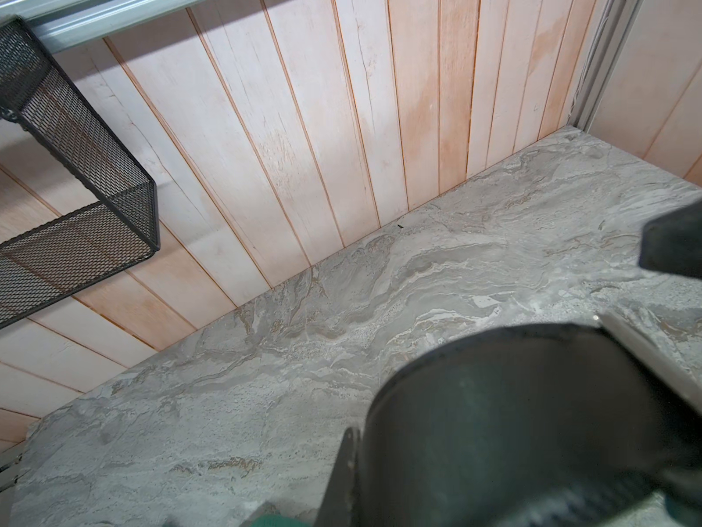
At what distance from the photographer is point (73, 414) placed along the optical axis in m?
0.45

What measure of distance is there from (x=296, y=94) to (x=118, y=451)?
493 millimetres

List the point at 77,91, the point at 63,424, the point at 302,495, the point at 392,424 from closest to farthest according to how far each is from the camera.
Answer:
1. the point at 392,424
2. the point at 77,91
3. the point at 302,495
4. the point at 63,424

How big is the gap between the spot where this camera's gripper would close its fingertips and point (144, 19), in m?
0.31

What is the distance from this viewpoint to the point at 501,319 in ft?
1.29

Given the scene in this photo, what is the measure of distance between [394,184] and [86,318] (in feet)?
1.55

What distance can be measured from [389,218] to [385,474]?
19.52 inches

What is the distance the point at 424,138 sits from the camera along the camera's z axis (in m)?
0.47

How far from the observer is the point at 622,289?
379 mm

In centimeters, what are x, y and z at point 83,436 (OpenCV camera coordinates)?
(-37.4, 22.8, 43.0)

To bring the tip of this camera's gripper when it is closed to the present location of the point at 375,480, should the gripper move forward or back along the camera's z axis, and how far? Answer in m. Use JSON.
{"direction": "back", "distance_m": 0.029}

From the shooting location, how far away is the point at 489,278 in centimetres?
43.2

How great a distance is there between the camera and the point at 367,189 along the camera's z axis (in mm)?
483

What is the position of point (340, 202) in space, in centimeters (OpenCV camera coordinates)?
(-1.6, -9.0, 47.6)

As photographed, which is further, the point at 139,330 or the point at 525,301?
the point at 139,330

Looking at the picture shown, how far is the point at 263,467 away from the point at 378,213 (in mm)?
385

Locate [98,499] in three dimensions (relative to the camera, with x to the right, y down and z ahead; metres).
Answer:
(-0.315, 0.277, 0.381)

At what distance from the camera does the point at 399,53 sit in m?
0.38

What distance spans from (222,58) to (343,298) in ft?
1.04

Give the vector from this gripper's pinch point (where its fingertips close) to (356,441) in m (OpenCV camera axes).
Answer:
(-0.004, -0.005, -0.010)

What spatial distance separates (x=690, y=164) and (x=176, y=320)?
2.858 ft

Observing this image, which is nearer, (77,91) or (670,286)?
(77,91)

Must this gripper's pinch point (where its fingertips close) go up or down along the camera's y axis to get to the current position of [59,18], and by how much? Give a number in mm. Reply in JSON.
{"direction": "up", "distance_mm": 216}

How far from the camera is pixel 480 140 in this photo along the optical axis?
52.0cm

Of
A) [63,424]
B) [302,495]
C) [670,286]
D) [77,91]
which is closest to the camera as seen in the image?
[77,91]

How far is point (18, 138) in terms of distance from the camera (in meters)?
0.26

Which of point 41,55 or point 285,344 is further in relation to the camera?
point 285,344
